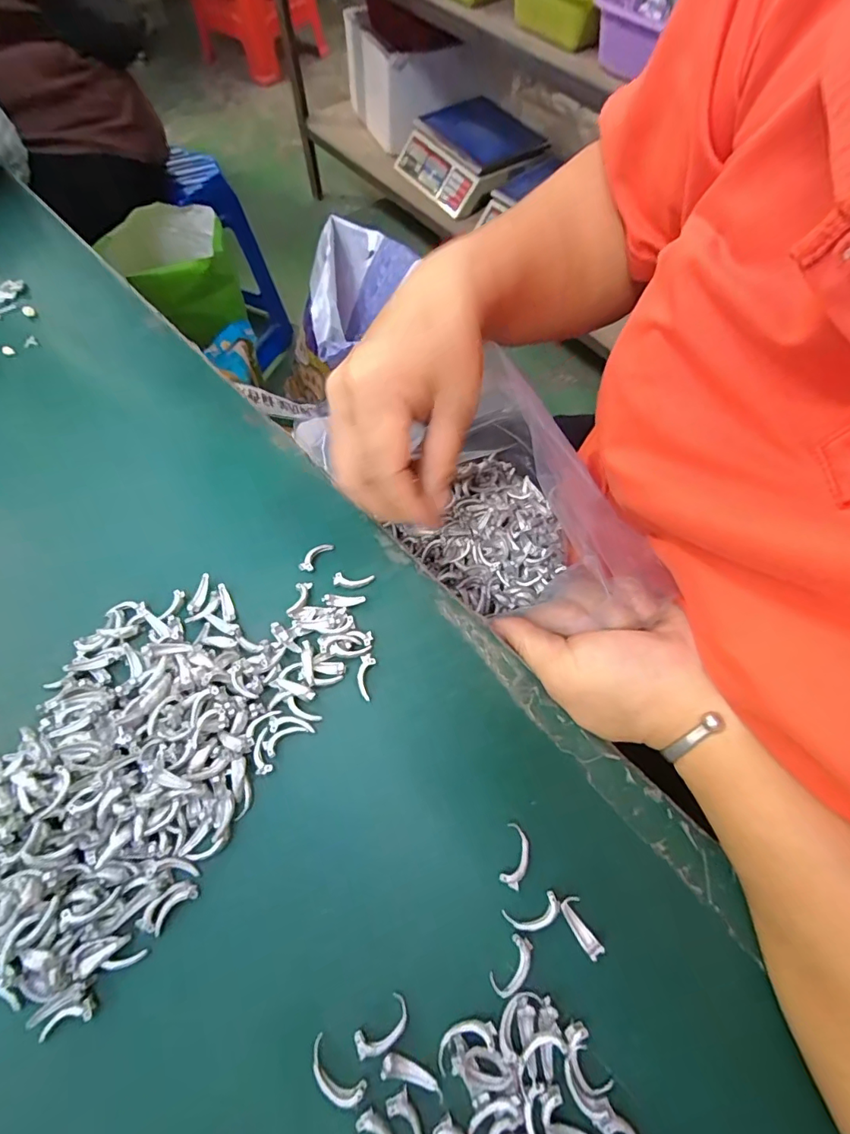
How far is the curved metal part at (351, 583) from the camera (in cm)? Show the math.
Opposite edges: (332, 578), (373, 581)
True span ≈ 2.1 cm
Span in the image = √((373 - 332)² + (581 - 578)²) = 41 px
Focal length ≈ 490 px
Distance from the camera = focal length · true span / span in the image = 490 · 2.1 / 41 = 25.1 cm
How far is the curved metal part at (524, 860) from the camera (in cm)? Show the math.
Opposite edges: (519, 825), (509, 888)
True span ≈ 2.6 cm
Span in the image = √((519 - 509)² + (888 - 825)²) = 64 px
Distance from the camera = focal length · true span / span in the image = 490 · 2.6 / 64 = 19.9 cm
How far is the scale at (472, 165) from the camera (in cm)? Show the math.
Opposite edges: (506, 111), (428, 199)
True span ≈ 29.0 cm
Span in the image = √((506 - 428)² + (199 - 111)²) = 118 px
Distance from the camera = focal length · true span / span in the image = 490 · 29.0 / 118 = 120.4 cm
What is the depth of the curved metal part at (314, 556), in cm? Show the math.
Opposite edges: (328, 543), (301, 571)
True span ≈ 2.0 cm
Span in the image = √((328 - 301)² + (571 - 543)²) = 39 px
Distance from the camera = focal length · true span / span in the image = 490 · 2.0 / 39 = 25.1 cm
